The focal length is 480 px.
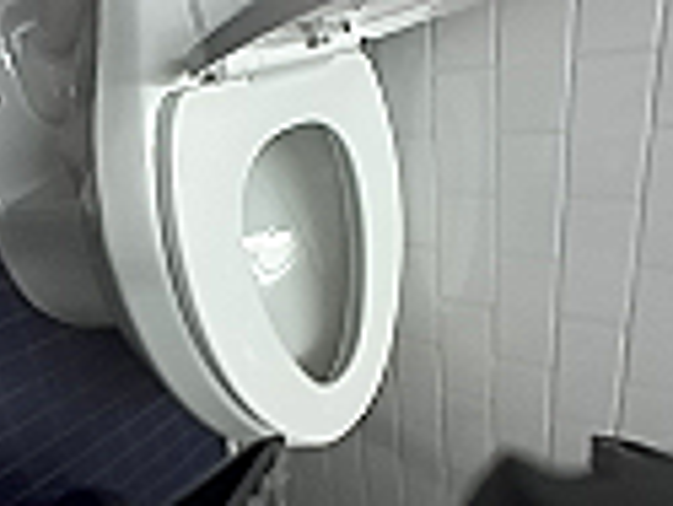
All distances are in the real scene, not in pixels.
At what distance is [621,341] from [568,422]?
143 millimetres

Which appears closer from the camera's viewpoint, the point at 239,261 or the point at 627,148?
the point at 239,261

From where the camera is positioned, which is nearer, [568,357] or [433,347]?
[568,357]

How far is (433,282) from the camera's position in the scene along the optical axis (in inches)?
26.91

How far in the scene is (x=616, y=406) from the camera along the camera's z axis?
1.932 feet

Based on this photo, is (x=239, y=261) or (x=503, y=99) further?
(x=503, y=99)

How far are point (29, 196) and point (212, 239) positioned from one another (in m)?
0.416

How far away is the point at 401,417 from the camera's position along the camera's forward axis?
79.9 cm

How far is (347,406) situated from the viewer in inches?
22.49

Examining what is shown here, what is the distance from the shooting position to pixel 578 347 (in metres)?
0.594

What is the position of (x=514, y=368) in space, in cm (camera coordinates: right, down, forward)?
(24.3, 15.9, 65.3)

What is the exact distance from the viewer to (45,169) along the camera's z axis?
0.692 m

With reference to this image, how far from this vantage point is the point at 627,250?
53.0 cm

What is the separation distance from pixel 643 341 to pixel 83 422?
0.826 m

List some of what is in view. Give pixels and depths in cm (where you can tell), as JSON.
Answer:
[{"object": "bowl", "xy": [304, 255]}, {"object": "seat", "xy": [201, 271], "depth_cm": 39.0}]

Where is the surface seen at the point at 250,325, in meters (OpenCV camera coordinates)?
(-0.079, 0.067, 0.443)

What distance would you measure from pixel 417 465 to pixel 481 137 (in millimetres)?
555

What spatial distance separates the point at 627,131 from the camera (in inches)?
19.59
